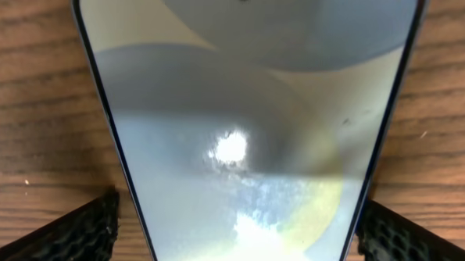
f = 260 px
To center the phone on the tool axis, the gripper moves 0.3cm right and 5.6cm up.
